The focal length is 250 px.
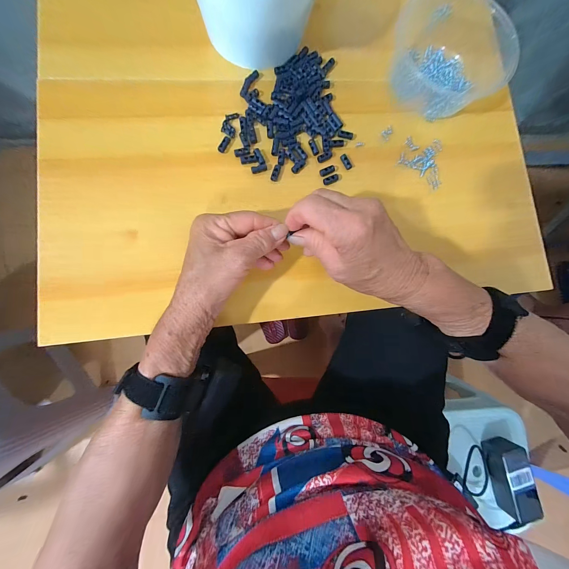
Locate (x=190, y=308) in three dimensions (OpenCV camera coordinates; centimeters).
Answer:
(-7.7, 2.0, 20.5)

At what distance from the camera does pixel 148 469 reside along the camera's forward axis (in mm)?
200

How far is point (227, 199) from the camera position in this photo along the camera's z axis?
285mm

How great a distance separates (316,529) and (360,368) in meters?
0.22

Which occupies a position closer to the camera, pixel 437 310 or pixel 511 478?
pixel 437 310

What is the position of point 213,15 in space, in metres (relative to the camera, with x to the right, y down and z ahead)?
(-0.077, -0.289, 0.269)

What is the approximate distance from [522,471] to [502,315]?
490 mm

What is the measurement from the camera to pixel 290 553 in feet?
0.56

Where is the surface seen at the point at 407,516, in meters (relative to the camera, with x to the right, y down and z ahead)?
(0.086, 0.161, 0.174)

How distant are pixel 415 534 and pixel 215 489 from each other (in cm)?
20.2

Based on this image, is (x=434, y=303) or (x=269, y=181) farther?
(x=269, y=181)

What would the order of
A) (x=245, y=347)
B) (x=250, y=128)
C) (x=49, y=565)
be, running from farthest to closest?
1. (x=245, y=347)
2. (x=250, y=128)
3. (x=49, y=565)

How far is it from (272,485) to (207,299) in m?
0.18

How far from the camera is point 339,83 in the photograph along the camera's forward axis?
315 millimetres

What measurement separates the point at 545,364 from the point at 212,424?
35.3 centimetres

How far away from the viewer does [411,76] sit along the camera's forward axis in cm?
32.5

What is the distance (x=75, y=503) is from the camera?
179 millimetres

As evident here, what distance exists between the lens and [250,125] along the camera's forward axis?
0.966 ft

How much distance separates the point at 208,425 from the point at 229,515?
0.12 meters

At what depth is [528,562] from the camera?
149mm

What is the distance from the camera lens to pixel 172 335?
0.20m

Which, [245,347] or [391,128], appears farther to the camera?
[245,347]

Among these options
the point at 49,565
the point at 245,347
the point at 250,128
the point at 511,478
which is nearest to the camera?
the point at 49,565
